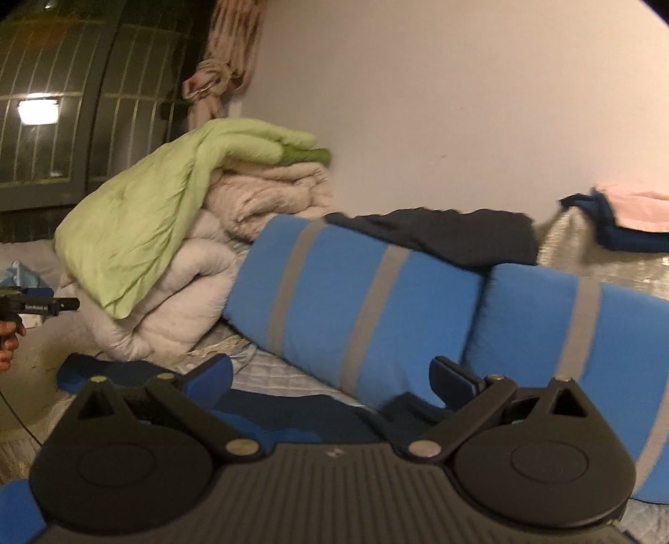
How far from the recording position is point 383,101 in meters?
0.899

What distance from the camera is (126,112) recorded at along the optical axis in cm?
121.0

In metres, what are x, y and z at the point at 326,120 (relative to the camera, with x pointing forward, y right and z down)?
(1.064, -0.019, -0.612)

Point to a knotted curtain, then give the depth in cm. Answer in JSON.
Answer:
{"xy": [218, 80], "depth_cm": 118.6}

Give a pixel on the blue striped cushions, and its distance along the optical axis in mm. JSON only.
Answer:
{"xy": [356, 301], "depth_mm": 598}

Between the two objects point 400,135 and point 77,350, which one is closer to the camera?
point 77,350

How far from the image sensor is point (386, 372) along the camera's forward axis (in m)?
0.544

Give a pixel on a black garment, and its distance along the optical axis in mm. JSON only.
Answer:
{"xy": [439, 234], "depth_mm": 587}

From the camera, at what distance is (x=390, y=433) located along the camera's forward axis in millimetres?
455

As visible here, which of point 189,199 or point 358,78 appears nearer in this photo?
point 189,199

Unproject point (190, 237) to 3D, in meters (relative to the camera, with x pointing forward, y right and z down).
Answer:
(0.711, -0.352, -0.110)

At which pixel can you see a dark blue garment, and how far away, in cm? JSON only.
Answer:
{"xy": [272, 412], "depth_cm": 51.6}

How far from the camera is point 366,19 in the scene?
0.868m

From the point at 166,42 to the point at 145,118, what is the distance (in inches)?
20.32

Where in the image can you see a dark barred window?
(63, 105)

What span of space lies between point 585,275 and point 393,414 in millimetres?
442

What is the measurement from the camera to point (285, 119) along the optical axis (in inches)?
47.63

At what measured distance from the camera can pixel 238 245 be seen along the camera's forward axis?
81.7cm

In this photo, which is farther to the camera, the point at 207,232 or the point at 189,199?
the point at 207,232

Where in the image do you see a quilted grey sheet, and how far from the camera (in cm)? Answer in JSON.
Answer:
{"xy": [268, 364], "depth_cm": 69.8}

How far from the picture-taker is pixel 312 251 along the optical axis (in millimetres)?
675

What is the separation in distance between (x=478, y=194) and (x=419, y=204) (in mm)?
186

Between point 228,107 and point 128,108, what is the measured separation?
57.6 cm
